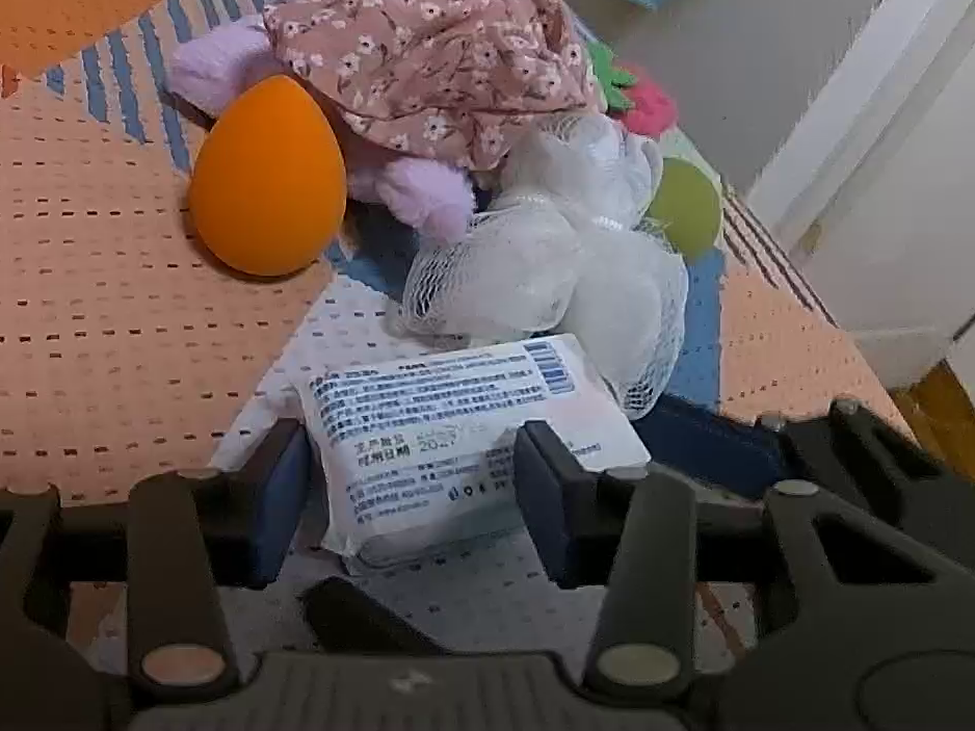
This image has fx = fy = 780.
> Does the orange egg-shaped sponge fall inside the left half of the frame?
Yes
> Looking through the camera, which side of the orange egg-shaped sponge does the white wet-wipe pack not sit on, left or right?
Left
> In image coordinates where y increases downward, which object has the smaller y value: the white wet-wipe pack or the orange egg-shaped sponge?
The orange egg-shaped sponge
